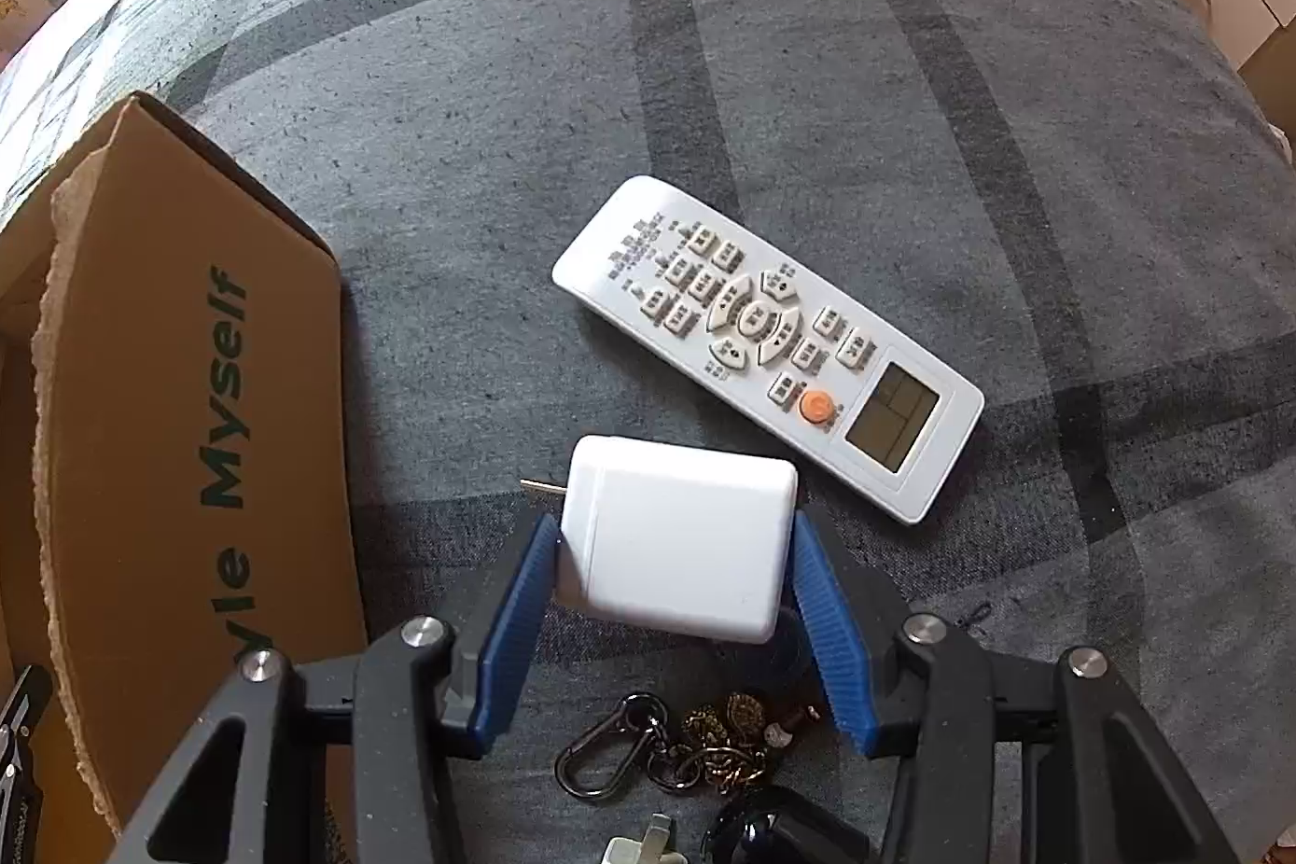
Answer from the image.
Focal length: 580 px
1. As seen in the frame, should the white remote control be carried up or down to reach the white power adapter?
down
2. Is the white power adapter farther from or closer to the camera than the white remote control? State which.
closer
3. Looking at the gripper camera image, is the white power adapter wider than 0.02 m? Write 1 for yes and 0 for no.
1
